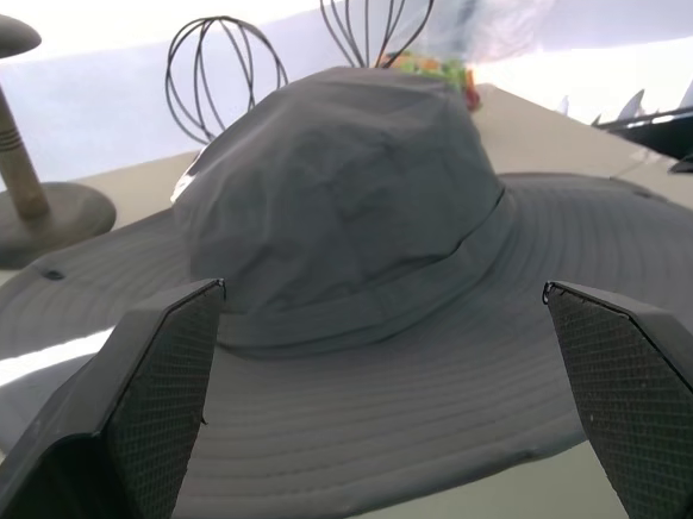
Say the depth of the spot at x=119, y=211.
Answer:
0.468m from the camera.
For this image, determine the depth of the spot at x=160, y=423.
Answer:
Looks like 0.070m.
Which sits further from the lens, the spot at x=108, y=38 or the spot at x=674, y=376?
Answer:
The spot at x=108, y=38, it's more distant.
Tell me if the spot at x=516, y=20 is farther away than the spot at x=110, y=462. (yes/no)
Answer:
Yes
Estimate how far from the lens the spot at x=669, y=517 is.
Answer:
The spot at x=669, y=517 sits about 0.066m away.
